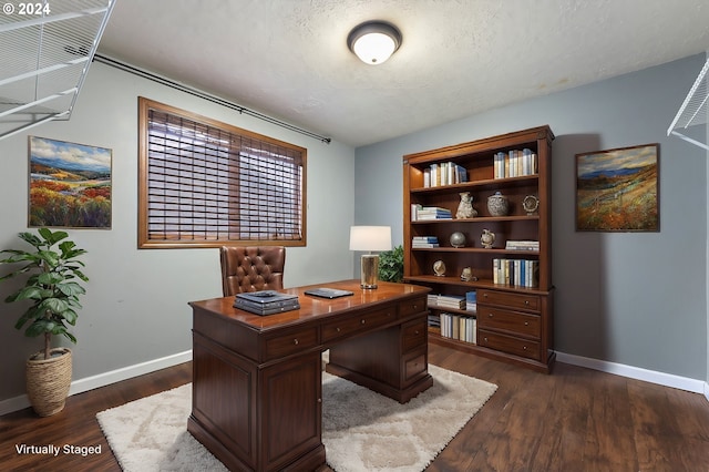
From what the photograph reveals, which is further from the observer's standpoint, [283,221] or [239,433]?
[283,221]

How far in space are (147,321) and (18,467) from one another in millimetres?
1172

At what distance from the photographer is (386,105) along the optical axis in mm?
3318

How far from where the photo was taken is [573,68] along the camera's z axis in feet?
8.45

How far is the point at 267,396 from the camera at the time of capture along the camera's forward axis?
142cm

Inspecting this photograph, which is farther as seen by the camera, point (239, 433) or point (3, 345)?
point (3, 345)

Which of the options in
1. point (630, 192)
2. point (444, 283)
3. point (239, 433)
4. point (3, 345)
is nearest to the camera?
point (239, 433)

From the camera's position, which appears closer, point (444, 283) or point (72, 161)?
point (72, 161)

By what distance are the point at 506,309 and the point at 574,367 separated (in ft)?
2.50

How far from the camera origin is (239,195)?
11.0 feet

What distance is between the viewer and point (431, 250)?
3.77 metres

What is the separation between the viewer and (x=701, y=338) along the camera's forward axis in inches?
94.1

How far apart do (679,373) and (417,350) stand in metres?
2.07

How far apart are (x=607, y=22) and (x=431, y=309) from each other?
113 inches

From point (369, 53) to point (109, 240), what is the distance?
2.42m

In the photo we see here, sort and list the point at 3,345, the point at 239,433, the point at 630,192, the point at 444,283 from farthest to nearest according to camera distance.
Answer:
1. the point at 444,283
2. the point at 630,192
3. the point at 3,345
4. the point at 239,433

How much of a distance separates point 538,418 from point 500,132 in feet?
8.68

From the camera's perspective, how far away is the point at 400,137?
14.0 ft

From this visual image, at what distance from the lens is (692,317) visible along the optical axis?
2.42 m

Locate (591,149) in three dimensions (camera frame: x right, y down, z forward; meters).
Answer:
(2.11, -0.77, 2.83)

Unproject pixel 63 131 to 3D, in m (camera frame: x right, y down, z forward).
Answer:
(-2.07, -0.74, 2.26)

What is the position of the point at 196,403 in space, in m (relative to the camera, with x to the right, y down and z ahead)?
(-0.90, 0.96, 1.81)

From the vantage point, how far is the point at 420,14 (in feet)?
6.48
